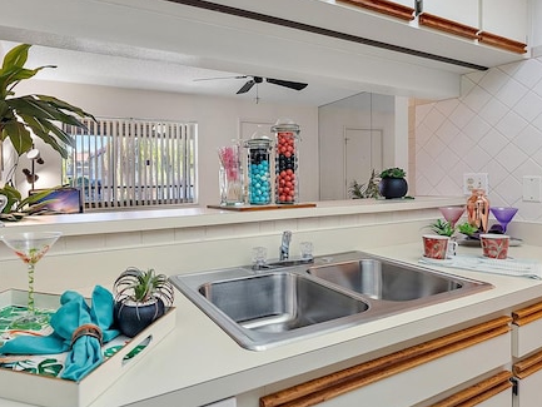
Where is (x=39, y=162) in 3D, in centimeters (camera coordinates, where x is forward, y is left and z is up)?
(391, 263, 47)

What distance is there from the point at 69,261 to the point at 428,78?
182 cm

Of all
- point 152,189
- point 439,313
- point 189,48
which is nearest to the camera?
point 439,313

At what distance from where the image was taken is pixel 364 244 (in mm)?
1659

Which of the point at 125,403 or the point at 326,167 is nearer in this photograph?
the point at 125,403

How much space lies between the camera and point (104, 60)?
3.45 metres

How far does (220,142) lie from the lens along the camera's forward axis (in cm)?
556

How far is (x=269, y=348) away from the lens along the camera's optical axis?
2.39 feet

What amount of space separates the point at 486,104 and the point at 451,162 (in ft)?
1.11

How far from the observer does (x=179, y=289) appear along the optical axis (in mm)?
1079

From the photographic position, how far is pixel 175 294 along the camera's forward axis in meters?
1.04

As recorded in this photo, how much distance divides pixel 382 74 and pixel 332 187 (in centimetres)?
435

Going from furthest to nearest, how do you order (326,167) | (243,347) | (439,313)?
(326,167)
(439,313)
(243,347)

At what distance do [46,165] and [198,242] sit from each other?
414cm

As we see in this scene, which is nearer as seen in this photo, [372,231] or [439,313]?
[439,313]

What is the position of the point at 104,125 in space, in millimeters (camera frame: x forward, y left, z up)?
(4754, 2279, 1060)

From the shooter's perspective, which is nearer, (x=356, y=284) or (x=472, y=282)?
(x=472, y=282)

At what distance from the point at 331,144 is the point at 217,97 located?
2.00 meters

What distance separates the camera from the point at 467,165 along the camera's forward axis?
6.74 ft

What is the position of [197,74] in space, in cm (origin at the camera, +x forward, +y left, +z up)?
(414, 87, 151)

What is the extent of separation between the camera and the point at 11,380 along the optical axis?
0.54 meters

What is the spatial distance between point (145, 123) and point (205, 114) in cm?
90

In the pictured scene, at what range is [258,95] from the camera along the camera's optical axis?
5.33 m
